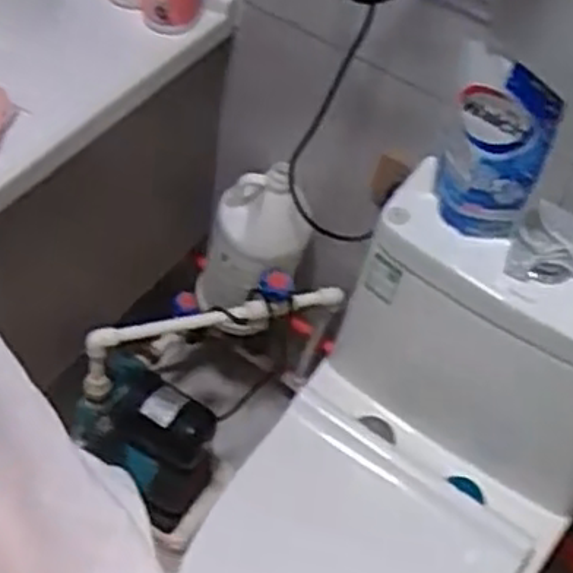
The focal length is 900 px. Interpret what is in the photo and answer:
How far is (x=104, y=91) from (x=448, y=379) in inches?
24.14

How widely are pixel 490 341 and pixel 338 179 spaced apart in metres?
0.393

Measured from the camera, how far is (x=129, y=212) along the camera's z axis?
1542 mm

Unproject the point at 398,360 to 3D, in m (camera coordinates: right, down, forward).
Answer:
(0.152, 0.100, 1.234)

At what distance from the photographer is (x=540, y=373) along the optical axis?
1.093 metres

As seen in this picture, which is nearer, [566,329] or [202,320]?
[566,329]

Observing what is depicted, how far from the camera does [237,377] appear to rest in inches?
72.98

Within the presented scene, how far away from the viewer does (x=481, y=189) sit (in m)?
1.040

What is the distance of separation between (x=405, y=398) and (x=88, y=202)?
64.8 centimetres

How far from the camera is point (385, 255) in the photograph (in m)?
1.140

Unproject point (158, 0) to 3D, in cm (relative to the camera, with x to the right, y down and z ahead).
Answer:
(-16.3, -36.5, 112.6)

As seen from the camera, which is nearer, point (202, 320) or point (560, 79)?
point (560, 79)

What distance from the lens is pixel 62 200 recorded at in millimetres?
1528

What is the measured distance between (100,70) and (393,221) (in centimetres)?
45.7

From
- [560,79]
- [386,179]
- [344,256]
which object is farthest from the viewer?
[344,256]

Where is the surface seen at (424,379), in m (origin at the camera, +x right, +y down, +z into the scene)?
(0.185, 0.124, 1.221)

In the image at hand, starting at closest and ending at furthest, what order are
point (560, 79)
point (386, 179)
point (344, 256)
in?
point (560, 79), point (386, 179), point (344, 256)

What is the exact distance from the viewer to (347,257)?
1.374 meters

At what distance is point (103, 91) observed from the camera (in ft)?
4.070

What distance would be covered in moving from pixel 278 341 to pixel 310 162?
15.16 inches

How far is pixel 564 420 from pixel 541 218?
249mm

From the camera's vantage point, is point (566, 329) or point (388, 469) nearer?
point (566, 329)

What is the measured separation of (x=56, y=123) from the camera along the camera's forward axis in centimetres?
127.9
